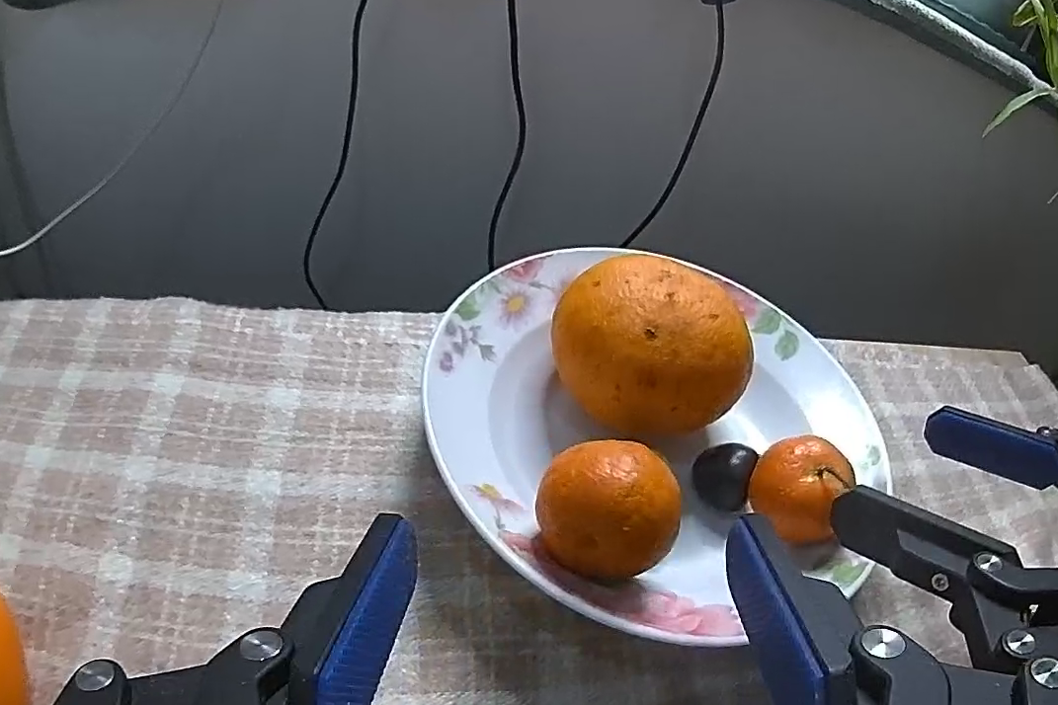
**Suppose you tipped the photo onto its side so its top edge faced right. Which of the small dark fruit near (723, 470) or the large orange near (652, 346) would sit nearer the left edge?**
the small dark fruit

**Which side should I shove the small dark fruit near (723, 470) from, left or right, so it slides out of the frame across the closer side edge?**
left

